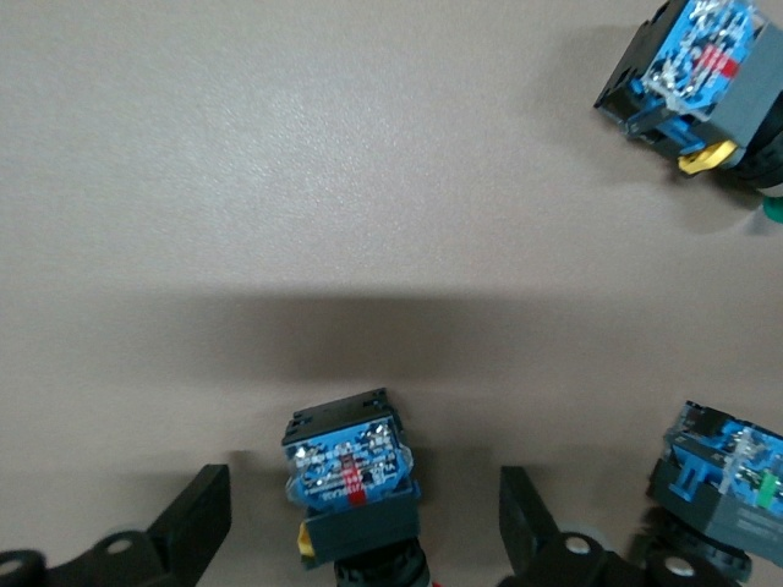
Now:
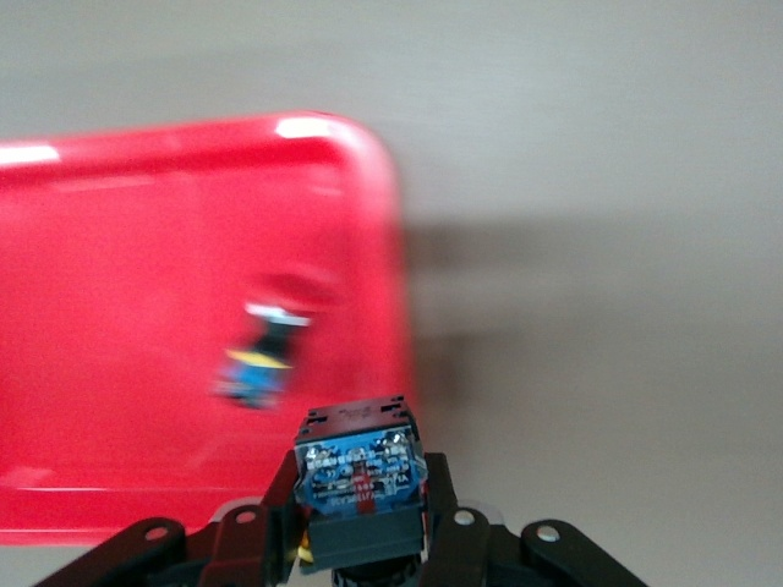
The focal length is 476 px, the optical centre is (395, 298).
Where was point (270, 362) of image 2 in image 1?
out of view
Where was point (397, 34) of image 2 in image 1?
out of view
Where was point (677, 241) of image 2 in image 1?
[264, 183]
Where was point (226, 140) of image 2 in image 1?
out of view
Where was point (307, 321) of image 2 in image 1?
out of view
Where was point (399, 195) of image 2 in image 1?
out of view
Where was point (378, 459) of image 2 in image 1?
moved
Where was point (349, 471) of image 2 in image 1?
moved
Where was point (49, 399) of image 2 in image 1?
out of view
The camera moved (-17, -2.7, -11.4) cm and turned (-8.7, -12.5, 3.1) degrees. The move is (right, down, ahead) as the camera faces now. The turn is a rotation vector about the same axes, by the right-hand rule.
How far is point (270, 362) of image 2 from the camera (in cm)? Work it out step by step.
In image 1: out of view, so can't triangulate
Estimated depth ~ 28.2 cm
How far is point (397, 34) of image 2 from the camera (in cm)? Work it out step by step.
In image 1: out of view, so can't triangulate
Estimated depth ~ 25.0 cm
